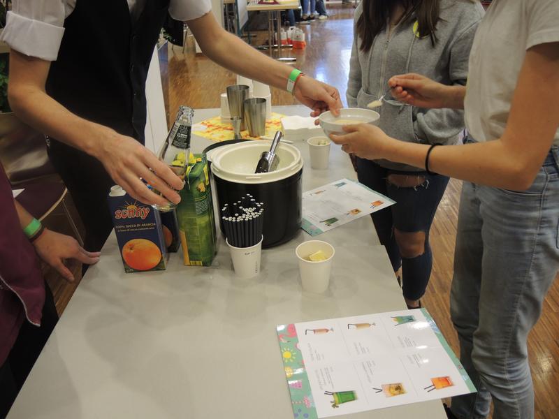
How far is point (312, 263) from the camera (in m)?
0.920
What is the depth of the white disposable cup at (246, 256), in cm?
101.6
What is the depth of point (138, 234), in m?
0.989
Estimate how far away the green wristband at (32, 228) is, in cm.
100.0
